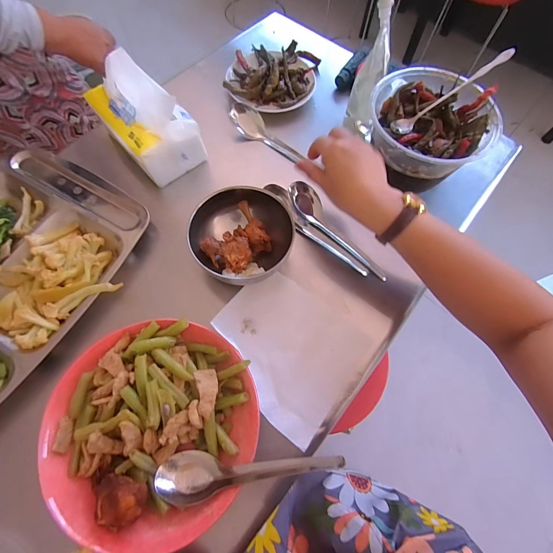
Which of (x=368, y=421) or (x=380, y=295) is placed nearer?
(x=380, y=295)

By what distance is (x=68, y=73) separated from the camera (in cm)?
66.4

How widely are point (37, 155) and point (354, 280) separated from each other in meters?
0.48

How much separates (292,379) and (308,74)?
48.9 cm

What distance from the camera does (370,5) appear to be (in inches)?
55.57

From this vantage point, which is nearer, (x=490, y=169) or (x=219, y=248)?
(x=219, y=248)

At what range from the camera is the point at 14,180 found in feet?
1.33

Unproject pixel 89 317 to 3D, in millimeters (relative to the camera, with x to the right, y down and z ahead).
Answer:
(-234, 52, 376)

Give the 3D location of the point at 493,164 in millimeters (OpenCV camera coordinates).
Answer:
(337, -174, 468)

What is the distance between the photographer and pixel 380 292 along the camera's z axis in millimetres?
399

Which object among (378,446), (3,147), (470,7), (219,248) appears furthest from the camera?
(470,7)

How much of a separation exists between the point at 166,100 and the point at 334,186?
0.27 meters

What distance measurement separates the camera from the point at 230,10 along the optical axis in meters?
1.75

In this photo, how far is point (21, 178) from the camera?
15.94 inches

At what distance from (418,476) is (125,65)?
1243mm

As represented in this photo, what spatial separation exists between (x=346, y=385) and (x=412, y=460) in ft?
2.77

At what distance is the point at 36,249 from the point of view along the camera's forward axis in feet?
1.18

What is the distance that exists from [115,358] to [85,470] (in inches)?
3.95

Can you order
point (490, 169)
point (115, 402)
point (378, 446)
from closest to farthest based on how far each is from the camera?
point (115, 402) < point (490, 169) < point (378, 446)

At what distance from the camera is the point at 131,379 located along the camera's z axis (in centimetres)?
28.5

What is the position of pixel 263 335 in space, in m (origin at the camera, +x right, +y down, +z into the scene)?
(-0.015, 0.070, 0.360)

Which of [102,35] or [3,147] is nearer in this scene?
[102,35]

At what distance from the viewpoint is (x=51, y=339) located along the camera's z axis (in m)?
0.33
